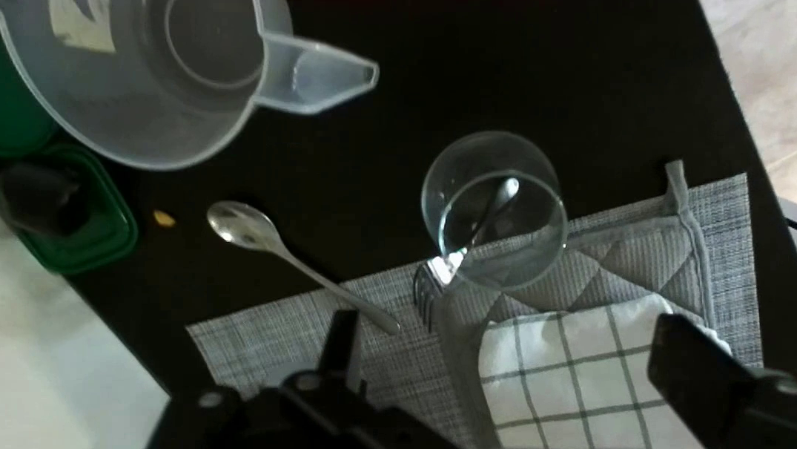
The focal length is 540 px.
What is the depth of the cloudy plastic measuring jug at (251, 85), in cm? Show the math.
Real size ≈ 18.6 cm
Endpoints: (27, 85), (374, 85)
Apparent size = 374 - 27 = 347 px
Depth = focal length · real size / apparent size = 540 · 18.6 / 347 = 28.9 cm
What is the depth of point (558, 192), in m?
0.39
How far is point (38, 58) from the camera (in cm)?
27.1
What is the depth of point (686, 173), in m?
0.39
